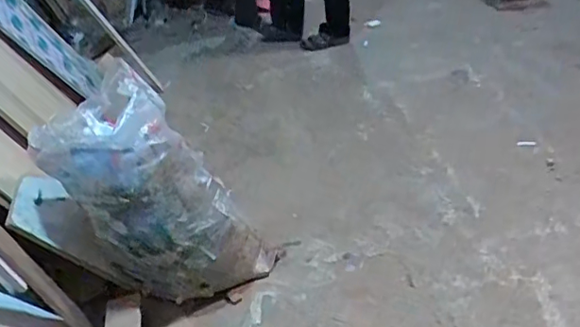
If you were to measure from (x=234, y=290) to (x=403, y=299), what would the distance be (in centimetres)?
50.8

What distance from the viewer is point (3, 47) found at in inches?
80.66

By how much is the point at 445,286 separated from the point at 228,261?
0.646 m

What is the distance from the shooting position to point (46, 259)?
1.478 m

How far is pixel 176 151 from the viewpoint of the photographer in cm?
152.7

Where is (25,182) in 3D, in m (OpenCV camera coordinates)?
(-0.779, 0.057, 1.586)

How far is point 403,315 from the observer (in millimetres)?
1518

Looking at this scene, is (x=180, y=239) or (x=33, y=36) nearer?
(x=180, y=239)

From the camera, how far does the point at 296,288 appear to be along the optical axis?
165.1 centimetres

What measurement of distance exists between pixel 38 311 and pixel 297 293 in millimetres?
728

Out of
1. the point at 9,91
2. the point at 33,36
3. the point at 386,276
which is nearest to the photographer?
the point at 386,276

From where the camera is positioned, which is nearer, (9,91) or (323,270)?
(323,270)

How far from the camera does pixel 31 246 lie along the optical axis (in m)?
1.449

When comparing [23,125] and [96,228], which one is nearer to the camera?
[96,228]

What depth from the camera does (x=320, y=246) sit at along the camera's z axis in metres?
1.787

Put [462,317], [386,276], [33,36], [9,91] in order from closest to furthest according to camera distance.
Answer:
[462,317] < [386,276] < [9,91] < [33,36]

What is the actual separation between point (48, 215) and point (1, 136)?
0.913ft

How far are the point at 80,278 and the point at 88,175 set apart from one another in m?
0.332

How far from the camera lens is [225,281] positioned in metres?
1.622

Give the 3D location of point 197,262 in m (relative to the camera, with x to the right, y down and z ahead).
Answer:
(-0.264, 0.283, 1.541)

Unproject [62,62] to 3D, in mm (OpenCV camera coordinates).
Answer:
(-1033, -457, 2441)

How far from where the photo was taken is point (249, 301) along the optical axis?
63.92 inches

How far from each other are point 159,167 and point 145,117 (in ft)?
0.502
